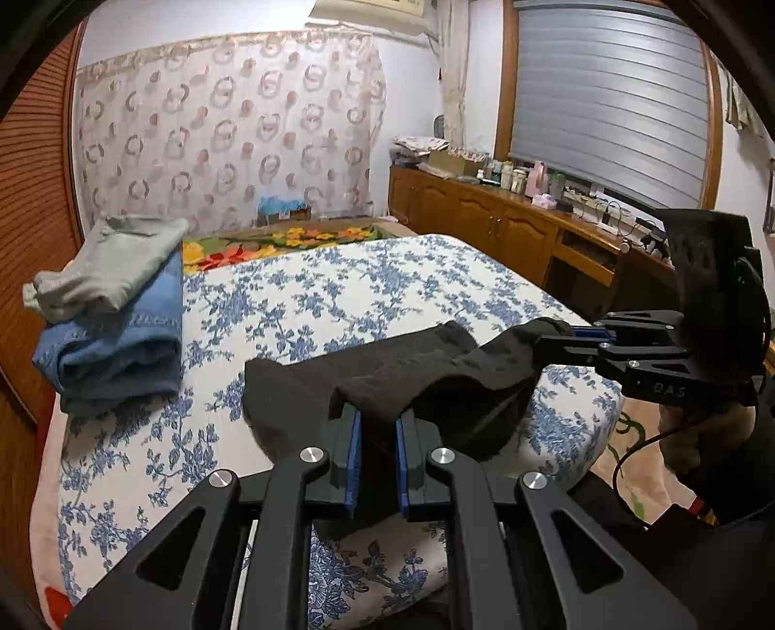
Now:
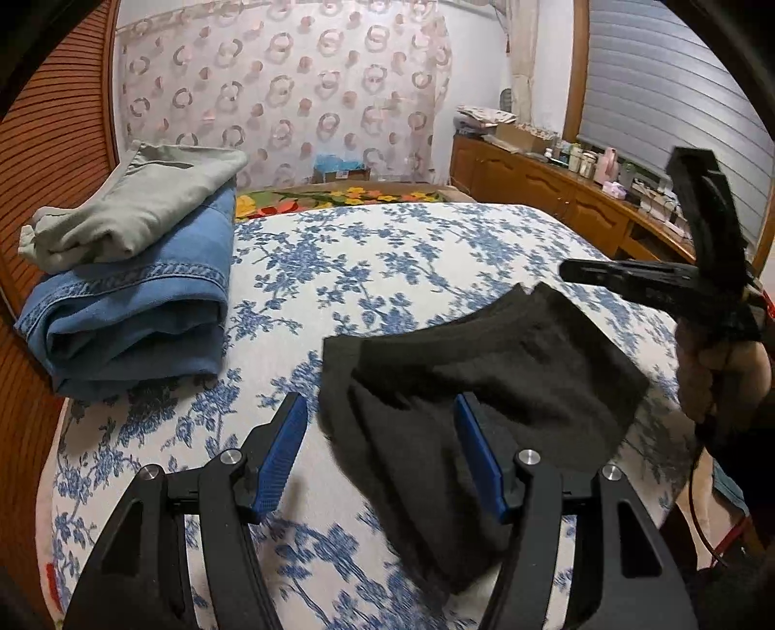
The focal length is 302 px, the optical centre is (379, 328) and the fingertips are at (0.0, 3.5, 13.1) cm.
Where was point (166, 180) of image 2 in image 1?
[131, 251]
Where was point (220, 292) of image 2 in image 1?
[176, 335]
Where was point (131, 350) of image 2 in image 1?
[119, 376]
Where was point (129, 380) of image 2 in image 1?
[117, 398]
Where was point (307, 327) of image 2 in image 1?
[238, 356]
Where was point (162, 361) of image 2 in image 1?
[140, 383]
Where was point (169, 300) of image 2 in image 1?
[143, 341]
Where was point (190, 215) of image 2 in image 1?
[151, 279]
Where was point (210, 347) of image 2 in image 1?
[172, 372]
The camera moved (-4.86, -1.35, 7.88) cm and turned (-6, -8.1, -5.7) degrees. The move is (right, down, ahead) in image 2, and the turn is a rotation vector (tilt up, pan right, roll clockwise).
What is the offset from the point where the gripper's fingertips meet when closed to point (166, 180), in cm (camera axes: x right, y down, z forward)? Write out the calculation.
In image 1: (131, 251)
Lens distortion: too large to triangulate
Depth ≈ 16.7 cm
Right of the camera ≈ -16.4 cm
Down from the camera ≈ -11.4 cm
Offset = (right, down, depth) - fingertips = (-16.4, -11.4, 16.7) - (0.0, 3.5, 13.1) = (-16.4, -14.9, 3.6) cm
Between the fingers? no
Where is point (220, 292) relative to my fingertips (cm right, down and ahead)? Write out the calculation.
In image 1: (176, 335)
Lens distortion: too large to triangulate
Depth ≈ 15.8 cm
Right of the camera ≈ -9.4 cm
Down from the camera ≈ -2.1 cm
Offset = (right, down, depth) - fingertips = (-9.4, -2.1, 15.8) - (0.0, 3.5, 13.1) = (-9.4, -5.6, 2.7) cm
Between the fingers? no
